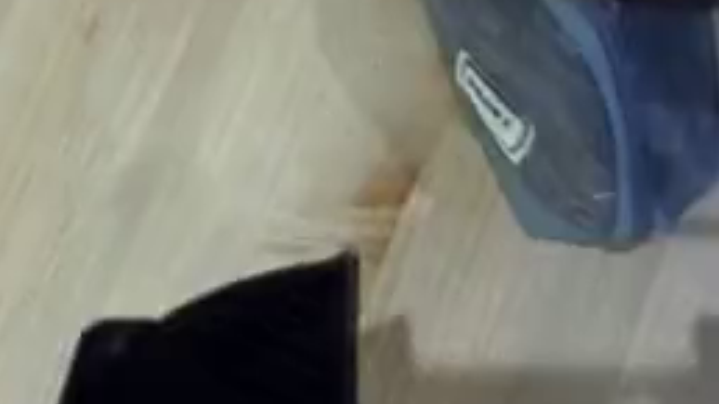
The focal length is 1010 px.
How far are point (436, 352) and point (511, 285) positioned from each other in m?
0.035

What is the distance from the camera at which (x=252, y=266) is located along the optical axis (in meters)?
0.373

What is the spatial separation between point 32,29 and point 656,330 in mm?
267

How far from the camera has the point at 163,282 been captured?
37.7cm

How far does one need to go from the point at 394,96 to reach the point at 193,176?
82 millimetres

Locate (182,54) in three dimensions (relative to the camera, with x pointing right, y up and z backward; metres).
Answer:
(-0.069, 0.058, -0.398)

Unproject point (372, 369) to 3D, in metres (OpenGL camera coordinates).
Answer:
(0.004, -0.059, -0.358)

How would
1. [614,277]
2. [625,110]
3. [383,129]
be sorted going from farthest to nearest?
1. [383,129]
2. [614,277]
3. [625,110]

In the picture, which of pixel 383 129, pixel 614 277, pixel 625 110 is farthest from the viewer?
pixel 383 129

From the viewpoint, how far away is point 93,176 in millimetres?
391

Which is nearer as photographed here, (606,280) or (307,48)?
(606,280)

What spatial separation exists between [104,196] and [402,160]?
11.5 cm

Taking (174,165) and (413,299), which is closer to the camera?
(413,299)

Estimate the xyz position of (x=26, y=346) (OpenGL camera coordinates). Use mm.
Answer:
(-124, -54, -379)

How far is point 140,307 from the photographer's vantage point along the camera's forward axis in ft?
1.234

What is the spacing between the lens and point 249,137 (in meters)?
0.385

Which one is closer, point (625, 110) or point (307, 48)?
point (625, 110)

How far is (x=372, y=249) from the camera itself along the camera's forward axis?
0.368 m

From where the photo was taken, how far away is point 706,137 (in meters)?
0.317

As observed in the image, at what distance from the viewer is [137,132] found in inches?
15.45

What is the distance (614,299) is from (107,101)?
20.6cm

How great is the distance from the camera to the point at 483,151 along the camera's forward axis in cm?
36.9

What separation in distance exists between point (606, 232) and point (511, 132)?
0.147 feet
